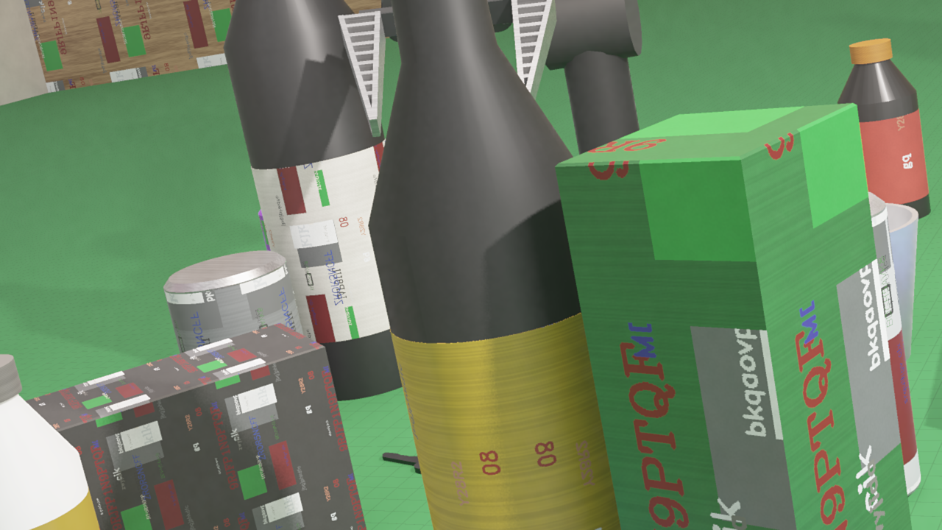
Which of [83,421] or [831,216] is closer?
[831,216]

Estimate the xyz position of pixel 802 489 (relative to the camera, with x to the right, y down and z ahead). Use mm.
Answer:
(93, 63, 391)

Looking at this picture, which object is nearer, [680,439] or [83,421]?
[680,439]

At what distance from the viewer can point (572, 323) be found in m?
0.45

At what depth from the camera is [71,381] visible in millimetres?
1077

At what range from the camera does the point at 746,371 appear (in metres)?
0.38

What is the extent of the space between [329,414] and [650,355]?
0.29 metres

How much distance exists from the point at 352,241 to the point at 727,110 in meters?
0.95

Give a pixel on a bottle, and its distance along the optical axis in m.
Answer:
[887,126], 1.037 m

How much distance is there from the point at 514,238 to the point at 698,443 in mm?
85

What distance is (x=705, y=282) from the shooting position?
0.38m

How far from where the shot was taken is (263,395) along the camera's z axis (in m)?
0.65

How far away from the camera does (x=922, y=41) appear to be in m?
1.97

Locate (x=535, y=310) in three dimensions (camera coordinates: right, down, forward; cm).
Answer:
(2.0, 1.4, 44.1)

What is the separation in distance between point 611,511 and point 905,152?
66.3 centimetres

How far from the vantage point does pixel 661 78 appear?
6.989 feet

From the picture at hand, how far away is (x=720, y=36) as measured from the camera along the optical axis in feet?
8.31

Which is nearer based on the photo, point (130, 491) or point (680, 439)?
point (680, 439)
